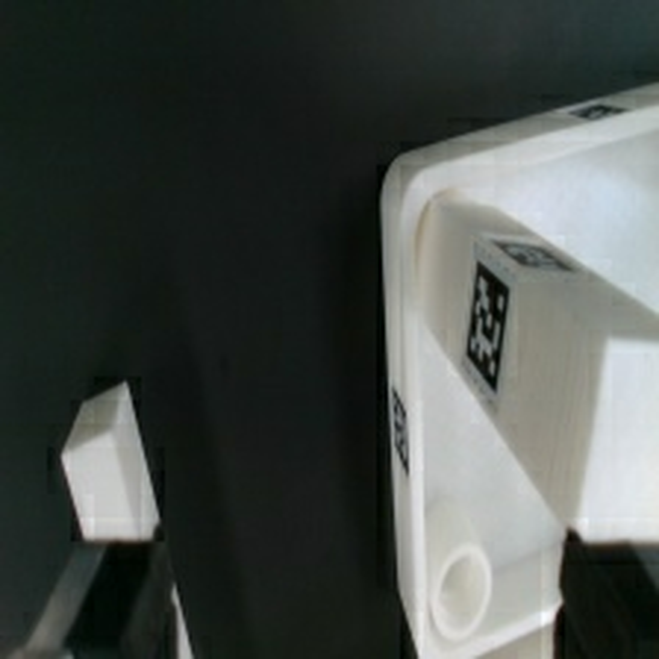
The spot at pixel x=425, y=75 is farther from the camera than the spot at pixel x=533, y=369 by 80 millimetres.
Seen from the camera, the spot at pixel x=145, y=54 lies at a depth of 197 millimetres.
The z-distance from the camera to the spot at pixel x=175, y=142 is 206 millimetres.
